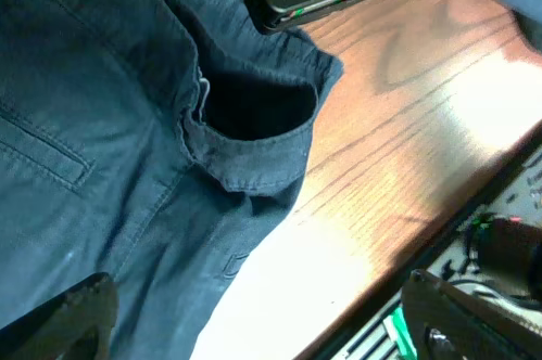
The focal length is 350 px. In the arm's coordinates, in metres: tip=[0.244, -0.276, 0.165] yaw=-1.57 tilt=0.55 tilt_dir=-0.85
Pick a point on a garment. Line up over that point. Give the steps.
Garment: at (114, 111)
Where the gripper would land: (164, 195)
Error right in the picture: about -0.029 m
Error up in the picture: about 0.052 m
Picture right, in the arm's axes = (cos(yaw), sin(yaw)) = (cos(-1.57), sin(-1.57)) = (0.001, -1.000)
Picture up, in the arm's axes = (-sin(yaw), cos(yaw)) = (1.000, 0.001)
Move = error right * picture right + error up * picture up = -0.029 * (0.001, -1.000) + 0.052 * (1.000, 0.001) = (0.052, 0.029) m
New position = tip + move = (0.244, -0.276) + (0.052, 0.029) = (0.296, -0.247) m
Length of the move = sqrt(0.052^2 + 0.029^2) = 0.060 m
Lined up to begin with (within 0.02 m)? 0.060 >= 0.02, so no
